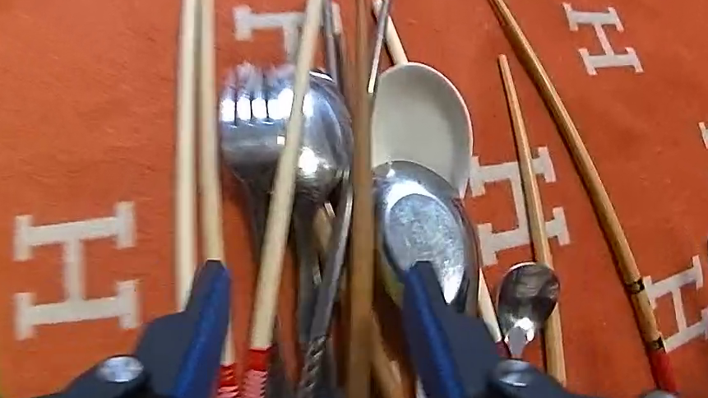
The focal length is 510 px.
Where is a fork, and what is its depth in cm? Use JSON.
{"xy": [252, 118], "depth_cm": 17.5}
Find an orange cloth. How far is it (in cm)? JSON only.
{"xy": [116, 53], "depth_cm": 19.2}
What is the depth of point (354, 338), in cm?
15.3
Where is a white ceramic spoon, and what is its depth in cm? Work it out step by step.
Pixel: (420, 118)
Endpoints: (373, 125), (472, 130)
Apparent size = sqrt((472 - 373)**2 + (130 - 125)**2) = 99 px
Physical size ~ 3.6 cm
Depth = focal length * physical size / apparent size = 510 * 3.6 / 99 = 18.5 cm
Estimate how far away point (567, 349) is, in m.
0.18
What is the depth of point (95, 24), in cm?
19.5
